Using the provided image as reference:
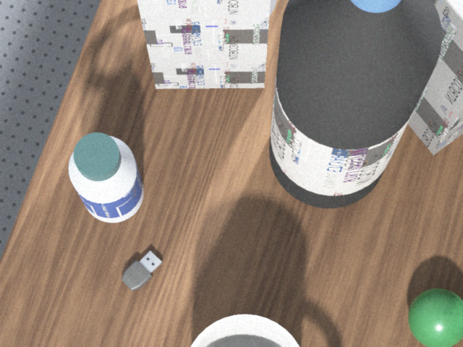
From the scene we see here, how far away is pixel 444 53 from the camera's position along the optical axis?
690 millimetres

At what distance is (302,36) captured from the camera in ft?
1.924

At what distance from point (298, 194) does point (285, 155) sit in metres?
0.067

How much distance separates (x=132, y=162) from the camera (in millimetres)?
751

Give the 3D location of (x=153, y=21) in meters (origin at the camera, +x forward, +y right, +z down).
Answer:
(0.716, -0.050, -0.098)

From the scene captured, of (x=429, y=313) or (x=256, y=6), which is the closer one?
(x=256, y=6)

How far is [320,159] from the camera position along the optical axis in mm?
699

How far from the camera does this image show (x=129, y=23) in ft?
2.813

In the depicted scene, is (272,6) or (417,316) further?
(272,6)

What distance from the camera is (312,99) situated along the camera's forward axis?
606 millimetres

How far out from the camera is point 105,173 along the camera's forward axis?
2.360 ft

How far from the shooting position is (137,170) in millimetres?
765

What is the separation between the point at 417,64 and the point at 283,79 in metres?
0.086

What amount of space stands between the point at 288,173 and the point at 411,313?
13.0 centimetres

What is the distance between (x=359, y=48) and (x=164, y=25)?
0.642 ft

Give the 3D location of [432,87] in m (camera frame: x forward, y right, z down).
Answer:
(0.743, 0.135, -0.058)

